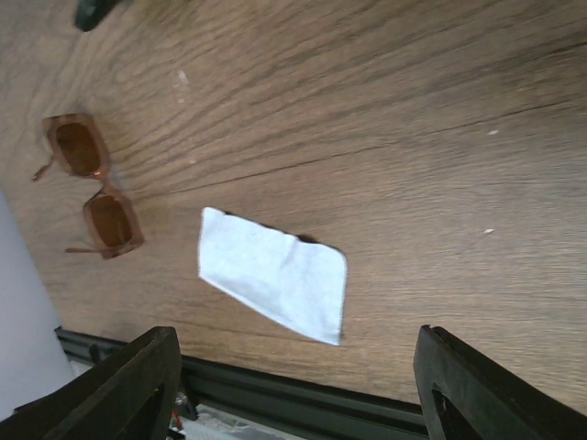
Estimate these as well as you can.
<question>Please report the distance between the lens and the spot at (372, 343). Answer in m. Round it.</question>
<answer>0.25m</answer>
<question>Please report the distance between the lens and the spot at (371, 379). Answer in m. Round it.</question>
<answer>0.26m</answer>
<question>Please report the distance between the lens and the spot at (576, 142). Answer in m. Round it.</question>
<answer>0.15m</answer>
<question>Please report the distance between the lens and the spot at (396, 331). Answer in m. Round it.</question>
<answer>0.23m</answer>
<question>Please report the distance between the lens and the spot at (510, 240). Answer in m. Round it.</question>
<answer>0.18m</answer>
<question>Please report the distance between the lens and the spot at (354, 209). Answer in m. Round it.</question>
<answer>0.22m</answer>
